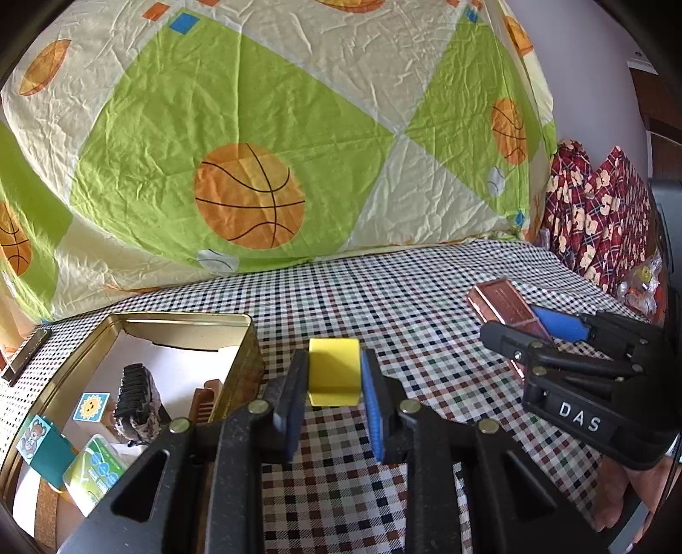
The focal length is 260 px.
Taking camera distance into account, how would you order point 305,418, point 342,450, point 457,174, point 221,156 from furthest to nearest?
point 457,174 > point 221,156 > point 305,418 > point 342,450

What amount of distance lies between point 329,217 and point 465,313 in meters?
0.236

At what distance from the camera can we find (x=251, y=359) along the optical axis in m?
0.196

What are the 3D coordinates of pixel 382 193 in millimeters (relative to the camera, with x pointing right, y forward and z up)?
(79, 391, 156)

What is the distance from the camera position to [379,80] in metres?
0.302

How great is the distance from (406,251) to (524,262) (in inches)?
9.51

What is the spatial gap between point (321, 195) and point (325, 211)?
2.6cm

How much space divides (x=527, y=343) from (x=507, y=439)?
7.6 cm

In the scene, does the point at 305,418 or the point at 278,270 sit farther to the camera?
the point at 278,270

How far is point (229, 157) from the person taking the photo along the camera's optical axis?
0.298 metres

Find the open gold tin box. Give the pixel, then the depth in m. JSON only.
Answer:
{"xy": [171, 326], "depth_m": 0.231}

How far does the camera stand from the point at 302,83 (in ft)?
0.912

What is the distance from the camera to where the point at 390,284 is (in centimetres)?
36.0

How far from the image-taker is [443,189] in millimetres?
418

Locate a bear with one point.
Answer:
(41, 443)

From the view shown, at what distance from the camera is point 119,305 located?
13.48 inches

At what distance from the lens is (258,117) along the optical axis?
28.4cm

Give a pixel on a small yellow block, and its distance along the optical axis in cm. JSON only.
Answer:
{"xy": [333, 370], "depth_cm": 11.9}

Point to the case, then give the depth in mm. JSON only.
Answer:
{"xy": [503, 305], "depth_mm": 149}

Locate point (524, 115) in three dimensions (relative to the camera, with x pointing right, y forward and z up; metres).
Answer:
(0.458, 0.387, 0.422)

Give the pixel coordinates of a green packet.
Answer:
[96, 469]

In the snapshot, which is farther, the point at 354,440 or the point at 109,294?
the point at 109,294

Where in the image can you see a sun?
(91, 407)
